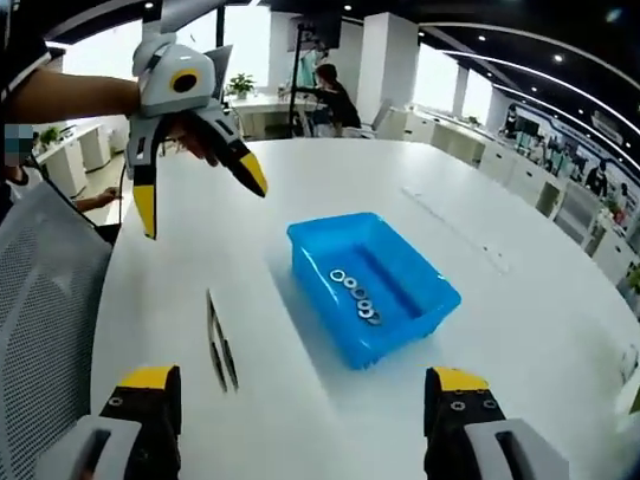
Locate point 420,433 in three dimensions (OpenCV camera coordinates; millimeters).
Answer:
(87, 157, 149)

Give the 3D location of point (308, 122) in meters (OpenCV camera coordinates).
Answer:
(-0.102, -1.145, 2.242)

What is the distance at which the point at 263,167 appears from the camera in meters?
0.58

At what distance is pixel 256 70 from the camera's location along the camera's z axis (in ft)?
10.26

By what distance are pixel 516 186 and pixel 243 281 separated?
2.54m

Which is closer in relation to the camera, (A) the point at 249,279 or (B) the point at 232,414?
(B) the point at 232,414

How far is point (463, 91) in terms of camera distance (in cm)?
390.4

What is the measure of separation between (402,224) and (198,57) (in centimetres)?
38.3

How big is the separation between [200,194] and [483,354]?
0.52 metres

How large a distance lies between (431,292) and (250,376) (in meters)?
0.20

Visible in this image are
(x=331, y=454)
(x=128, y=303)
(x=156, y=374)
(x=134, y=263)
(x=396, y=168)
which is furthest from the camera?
(x=396, y=168)

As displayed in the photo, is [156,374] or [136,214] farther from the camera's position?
[136,214]

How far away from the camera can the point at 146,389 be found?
72 mm

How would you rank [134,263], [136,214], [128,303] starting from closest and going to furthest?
[128,303] < [134,263] < [136,214]

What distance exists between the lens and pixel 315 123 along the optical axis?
7.455ft

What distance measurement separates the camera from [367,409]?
0.553ft

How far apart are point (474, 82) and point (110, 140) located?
23.224ft

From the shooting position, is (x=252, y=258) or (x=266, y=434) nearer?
(x=266, y=434)

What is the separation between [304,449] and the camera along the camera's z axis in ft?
0.45

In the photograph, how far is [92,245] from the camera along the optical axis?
0.25 metres

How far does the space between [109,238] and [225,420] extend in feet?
2.88

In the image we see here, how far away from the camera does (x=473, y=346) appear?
0.22 meters

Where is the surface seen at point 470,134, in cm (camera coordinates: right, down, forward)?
(186.6, -134.0, 250.5)
